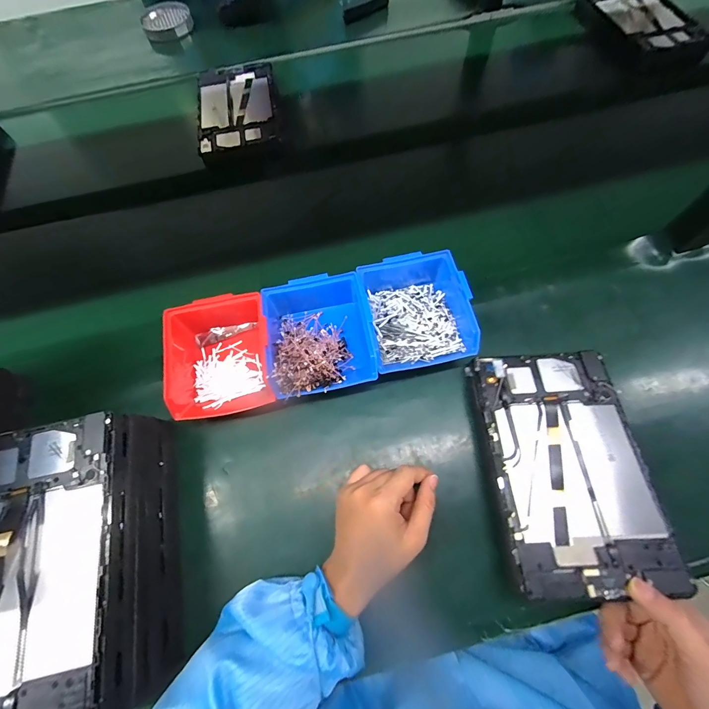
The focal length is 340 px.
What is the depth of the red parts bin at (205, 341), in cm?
42.2
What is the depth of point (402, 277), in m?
0.40
